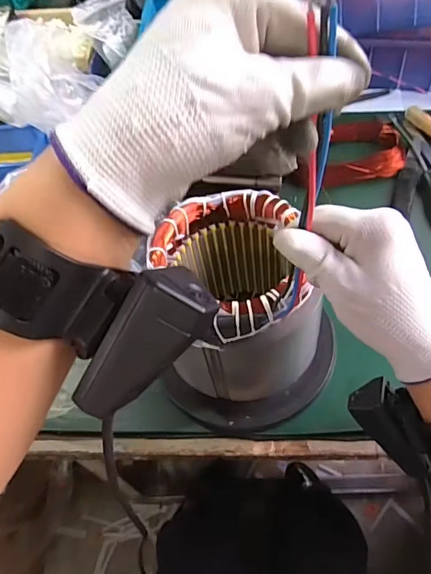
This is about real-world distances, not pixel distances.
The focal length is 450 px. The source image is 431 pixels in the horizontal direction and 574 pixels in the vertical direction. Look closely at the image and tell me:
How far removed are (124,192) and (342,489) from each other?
120.9cm

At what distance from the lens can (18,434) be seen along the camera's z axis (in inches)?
8.39

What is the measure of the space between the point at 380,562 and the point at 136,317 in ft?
4.036

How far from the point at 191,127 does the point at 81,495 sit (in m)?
1.210

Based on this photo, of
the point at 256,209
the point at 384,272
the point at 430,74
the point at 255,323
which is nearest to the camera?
the point at 384,272

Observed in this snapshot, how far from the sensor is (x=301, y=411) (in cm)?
46.6

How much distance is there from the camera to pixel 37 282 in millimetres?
167

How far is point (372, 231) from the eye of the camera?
242 mm

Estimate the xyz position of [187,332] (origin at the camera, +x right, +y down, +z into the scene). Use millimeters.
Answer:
(-10, 18, 179)

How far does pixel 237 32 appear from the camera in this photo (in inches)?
6.72

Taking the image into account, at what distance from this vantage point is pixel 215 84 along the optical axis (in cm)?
15.9

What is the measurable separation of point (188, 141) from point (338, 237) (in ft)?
0.410

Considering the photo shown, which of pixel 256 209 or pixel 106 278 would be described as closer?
pixel 106 278

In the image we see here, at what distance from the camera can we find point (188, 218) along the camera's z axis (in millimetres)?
409

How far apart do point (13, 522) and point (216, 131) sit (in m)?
1.083

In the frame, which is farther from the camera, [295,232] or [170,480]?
[170,480]

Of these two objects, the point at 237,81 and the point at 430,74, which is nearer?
the point at 237,81

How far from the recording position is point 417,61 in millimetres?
723

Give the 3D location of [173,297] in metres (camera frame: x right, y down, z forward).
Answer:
(-0.015, 0.004, 0.176)

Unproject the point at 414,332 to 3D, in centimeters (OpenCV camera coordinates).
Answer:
(10.8, 2.4, 23.5)

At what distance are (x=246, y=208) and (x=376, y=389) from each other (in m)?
0.194

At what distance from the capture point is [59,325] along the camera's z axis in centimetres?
18.5

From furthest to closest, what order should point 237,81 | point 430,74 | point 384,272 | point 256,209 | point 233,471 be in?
point 233,471 → point 430,74 → point 256,209 → point 384,272 → point 237,81
